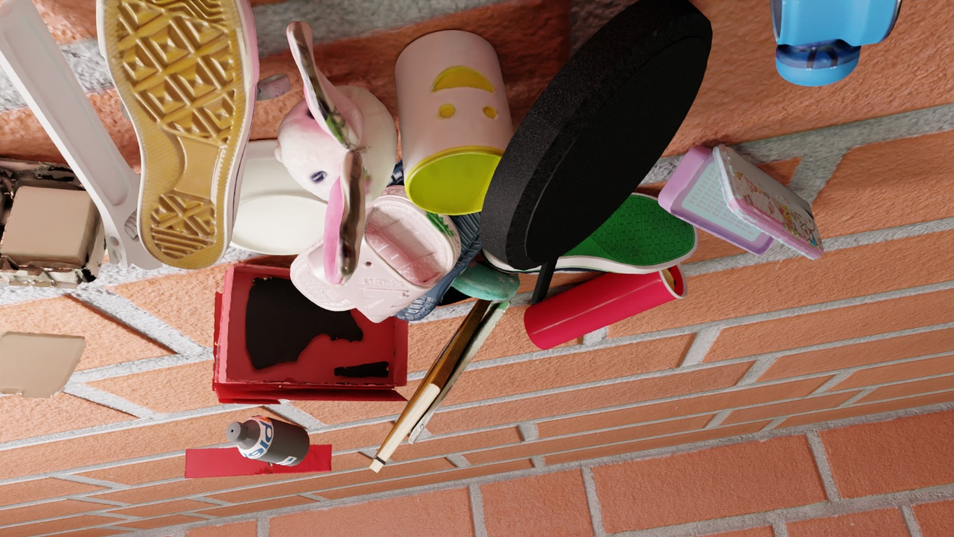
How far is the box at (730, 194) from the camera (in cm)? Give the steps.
Edge pixels: (672, 173), (823, 251)
Physical size across the view ~ 17.7 cm
Size in pixels = sqrt((823 - 672)**2 + (251 - 173)**2) = 170 px
Focal length ~ 680 px
Distance from the camera = focal length * physical size / size in pixels = 680 * 17.7 / 170 = 70.8 cm
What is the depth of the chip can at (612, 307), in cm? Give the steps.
Edge pixels: (526, 330), (681, 270)
Physical size across the view ~ 22.6 cm
Size in pixels = sqrt((681 - 526)**2 + (330 - 270)**2) = 166 px
Distance from the camera = focal length * physical size / size in pixels = 680 * 22.6 / 166 = 92.6 cm
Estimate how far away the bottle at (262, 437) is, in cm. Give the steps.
Edge pixels: (226, 431), (307, 448)
Physical size across the view ~ 9.0 cm
Size in pixels = sqrt((307 - 226)**2 + (448 - 431)**2) = 83 px
Distance from the camera = focal length * physical size / size in pixels = 680 * 9.0 / 83 = 73.7 cm
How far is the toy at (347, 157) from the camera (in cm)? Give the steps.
Edge pixels: (292, 22), (340, 283)
Physical size across the view ~ 18.9 cm
Size in pixels = sqrt((340 - 292)**2 + (283 - 22)**2) = 265 px
Distance from the camera = focal length * physical size / size in pixels = 680 * 18.9 / 265 = 48.5 cm
